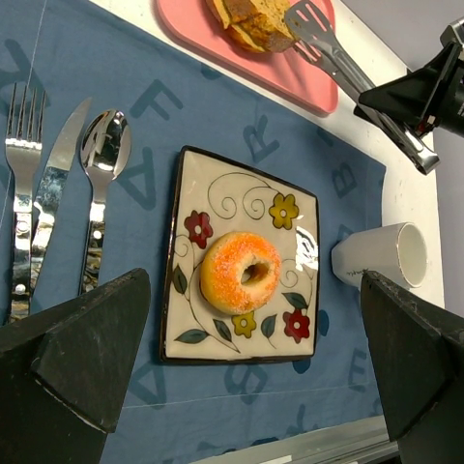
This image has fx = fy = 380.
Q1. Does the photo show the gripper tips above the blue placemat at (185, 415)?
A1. Yes.

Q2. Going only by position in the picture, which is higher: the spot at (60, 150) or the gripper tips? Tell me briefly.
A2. In the picture, the spot at (60, 150) appears higher than the gripper tips.

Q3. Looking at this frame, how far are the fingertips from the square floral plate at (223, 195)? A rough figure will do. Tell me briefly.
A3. About 28 cm.

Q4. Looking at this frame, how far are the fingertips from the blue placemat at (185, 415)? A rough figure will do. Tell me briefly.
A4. About 27 cm.

